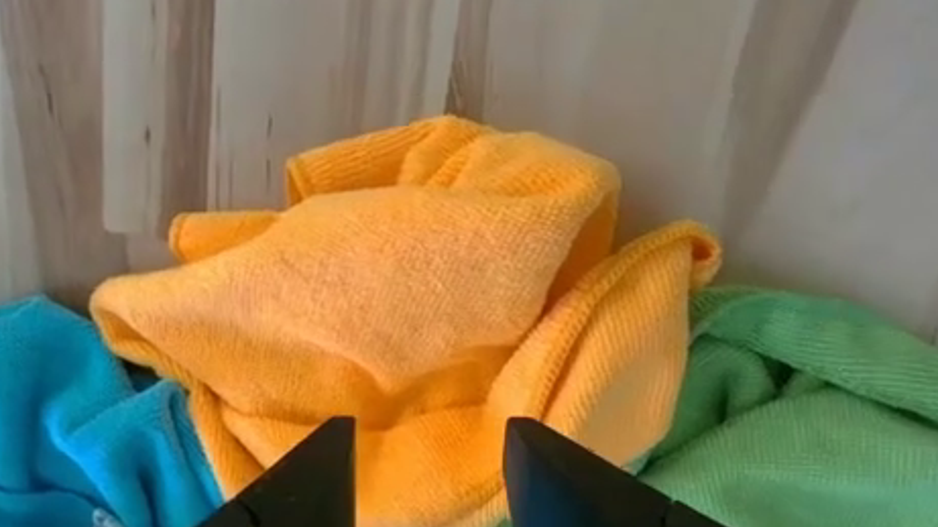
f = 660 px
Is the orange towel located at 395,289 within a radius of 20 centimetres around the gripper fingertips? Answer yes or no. Yes.
